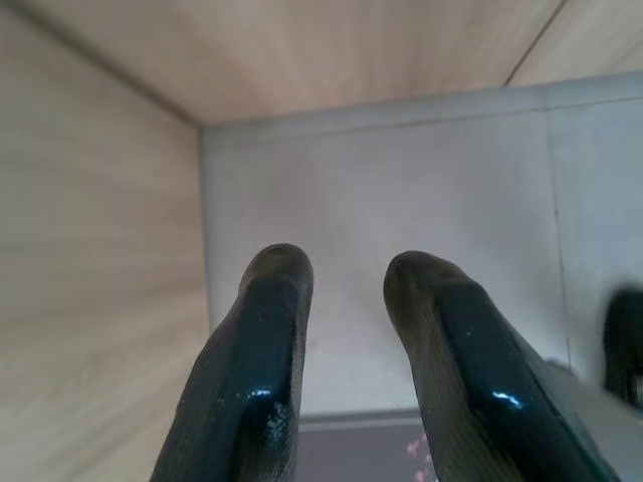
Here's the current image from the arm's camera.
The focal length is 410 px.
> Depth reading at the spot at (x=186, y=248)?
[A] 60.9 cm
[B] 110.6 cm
[A] 60.9 cm
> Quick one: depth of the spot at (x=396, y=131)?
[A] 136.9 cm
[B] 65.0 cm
[B] 65.0 cm
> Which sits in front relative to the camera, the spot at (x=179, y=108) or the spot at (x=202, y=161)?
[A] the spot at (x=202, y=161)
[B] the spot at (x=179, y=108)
[B] the spot at (x=179, y=108)
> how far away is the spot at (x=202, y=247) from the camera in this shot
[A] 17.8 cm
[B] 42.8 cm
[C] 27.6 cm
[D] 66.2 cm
[D] 66.2 cm
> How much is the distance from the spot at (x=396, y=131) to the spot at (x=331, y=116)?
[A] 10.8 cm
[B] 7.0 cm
[A] 10.8 cm
